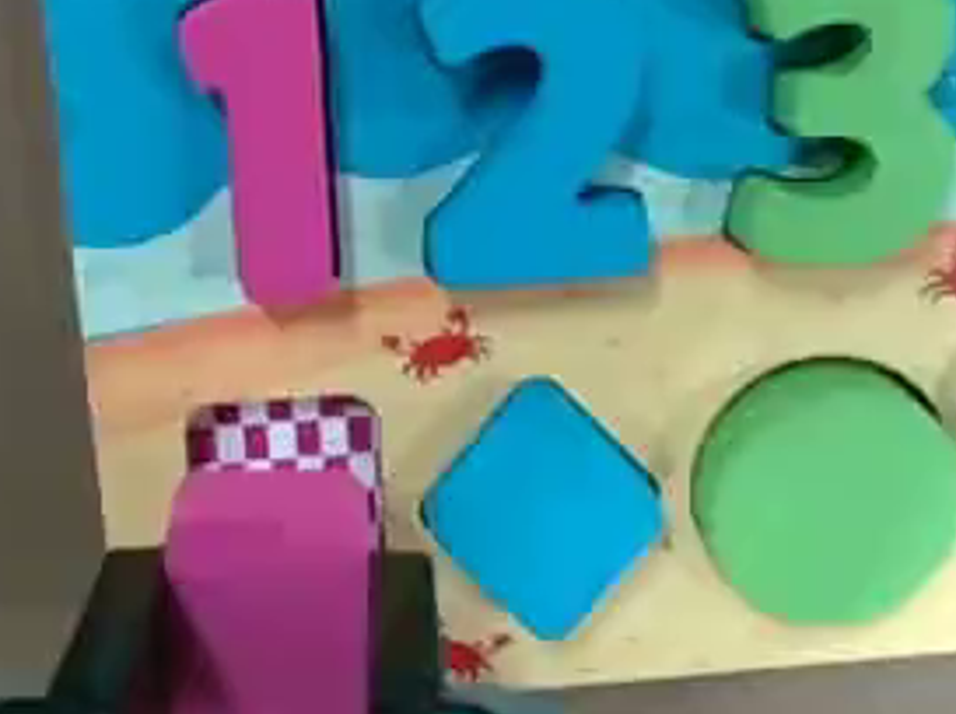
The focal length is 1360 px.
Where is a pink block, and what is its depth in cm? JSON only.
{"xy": [274, 551], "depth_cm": 14.7}
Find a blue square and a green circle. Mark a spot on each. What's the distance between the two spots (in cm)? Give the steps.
Blue square: at (544, 512), depth ≈ 17.5 cm
Green circle: at (824, 481), depth ≈ 17.6 cm
Gap across the image ≈ 3.7 cm
Depth gap = 17.6 − 17.5 = 0.1 cm
Total distance = √(gap across the image² + depth gap²) = √(3.7² + 0.1²) = 3.7 cm
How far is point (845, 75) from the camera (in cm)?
16.2
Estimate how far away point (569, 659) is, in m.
0.185
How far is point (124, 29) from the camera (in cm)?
16.2
